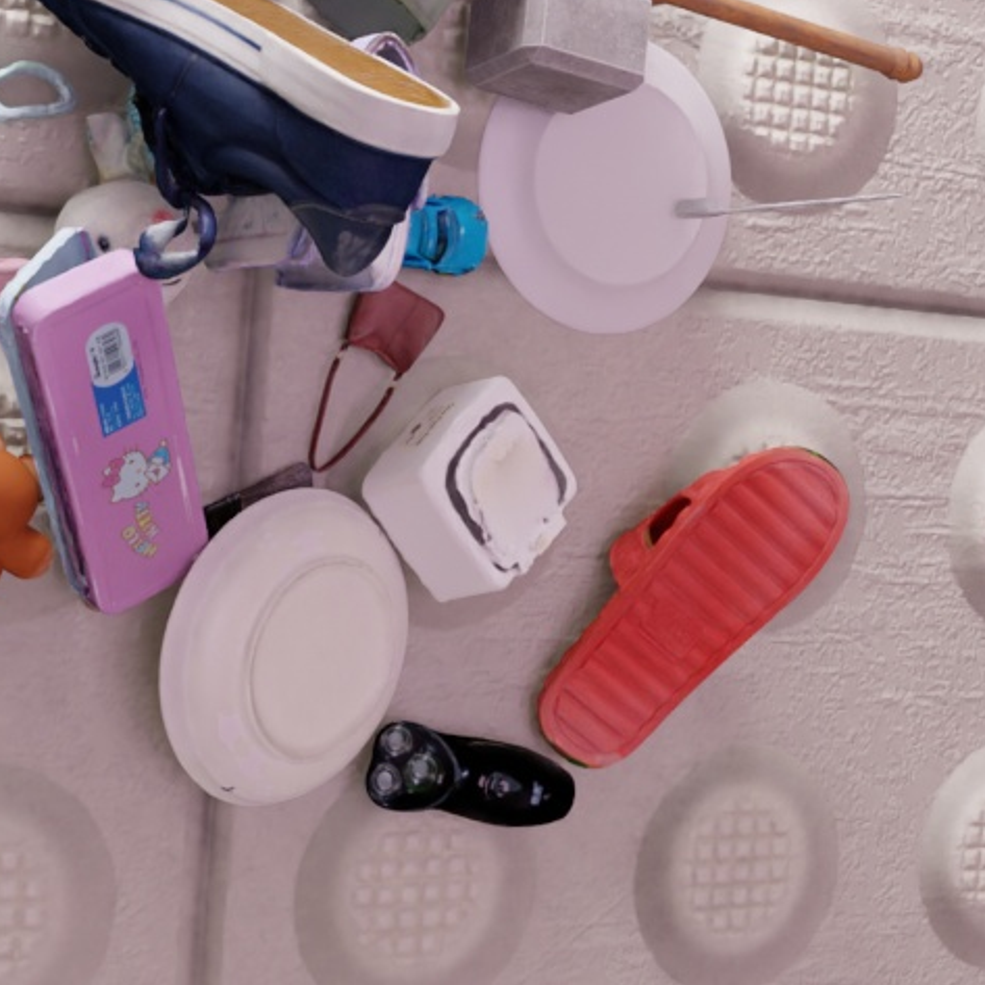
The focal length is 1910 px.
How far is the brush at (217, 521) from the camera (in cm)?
107.9
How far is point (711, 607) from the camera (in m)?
1.17
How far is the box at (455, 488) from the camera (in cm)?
110.3
